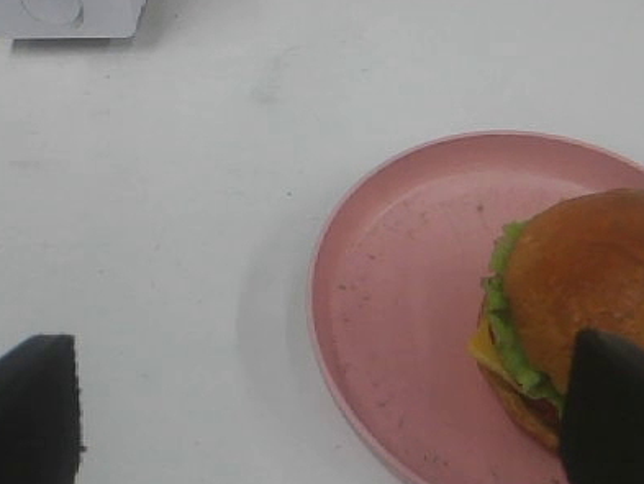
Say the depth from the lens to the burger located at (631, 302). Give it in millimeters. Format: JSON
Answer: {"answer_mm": 303}
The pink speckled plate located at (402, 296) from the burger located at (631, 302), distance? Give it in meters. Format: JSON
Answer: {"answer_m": 0.127}
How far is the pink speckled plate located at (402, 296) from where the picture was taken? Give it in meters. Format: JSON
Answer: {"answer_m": 0.406}
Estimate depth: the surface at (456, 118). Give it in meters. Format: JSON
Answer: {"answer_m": 0.487}
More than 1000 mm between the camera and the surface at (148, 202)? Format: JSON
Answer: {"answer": false}
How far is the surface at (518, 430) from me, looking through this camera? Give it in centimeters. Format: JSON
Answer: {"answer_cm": 36.4}
